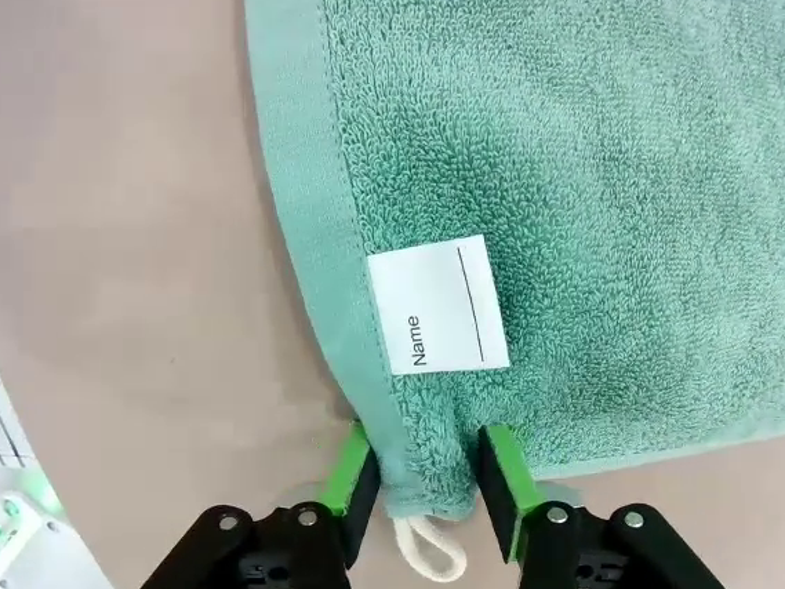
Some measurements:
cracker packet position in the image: not in view
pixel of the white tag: (438, 306)
